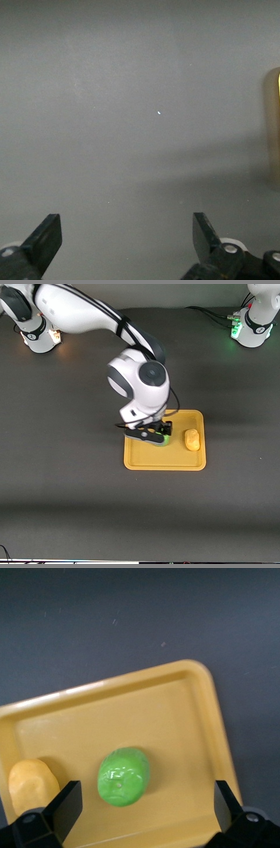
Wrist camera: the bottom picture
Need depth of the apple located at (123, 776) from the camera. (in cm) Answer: 27.6cm
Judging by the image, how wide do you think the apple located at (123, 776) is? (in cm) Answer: 6.7cm
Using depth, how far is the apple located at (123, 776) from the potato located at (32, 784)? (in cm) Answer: 12.6cm
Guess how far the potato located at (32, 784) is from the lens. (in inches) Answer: 11.5in
